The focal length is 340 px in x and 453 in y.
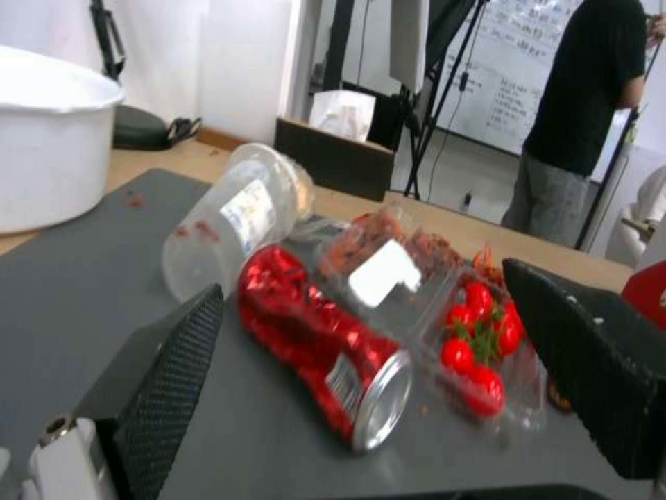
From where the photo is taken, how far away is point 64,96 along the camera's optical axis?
40.4 cm

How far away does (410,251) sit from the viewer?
418 millimetres

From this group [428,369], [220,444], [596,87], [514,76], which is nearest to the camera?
[220,444]

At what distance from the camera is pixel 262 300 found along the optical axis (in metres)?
0.248

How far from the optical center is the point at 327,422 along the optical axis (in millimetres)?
225

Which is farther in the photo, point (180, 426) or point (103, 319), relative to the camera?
point (103, 319)

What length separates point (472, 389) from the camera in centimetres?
24.8

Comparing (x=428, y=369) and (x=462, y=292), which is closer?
(x=428, y=369)

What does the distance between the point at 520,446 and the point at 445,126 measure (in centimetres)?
251.3

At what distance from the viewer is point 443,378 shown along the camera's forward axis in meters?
0.257

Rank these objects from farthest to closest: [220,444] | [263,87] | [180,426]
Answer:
[263,87] > [220,444] > [180,426]

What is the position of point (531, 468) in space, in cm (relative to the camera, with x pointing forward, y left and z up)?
(24.6, -14.6, -11.6)

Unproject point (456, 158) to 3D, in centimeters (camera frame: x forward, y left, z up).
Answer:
(277.7, -102.9, 59.6)

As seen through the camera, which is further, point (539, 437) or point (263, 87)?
point (263, 87)

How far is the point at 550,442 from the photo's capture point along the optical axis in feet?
0.892

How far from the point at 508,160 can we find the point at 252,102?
8.802 feet

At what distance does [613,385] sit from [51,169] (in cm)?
38.1

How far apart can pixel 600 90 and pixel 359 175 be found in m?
1.380

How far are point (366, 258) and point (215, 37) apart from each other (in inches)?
19.07

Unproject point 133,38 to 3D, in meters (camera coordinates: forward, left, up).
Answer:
(0.670, 0.395, 0.325)

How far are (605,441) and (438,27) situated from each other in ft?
4.327

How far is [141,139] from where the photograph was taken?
546 millimetres

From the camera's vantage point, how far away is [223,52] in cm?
63.9
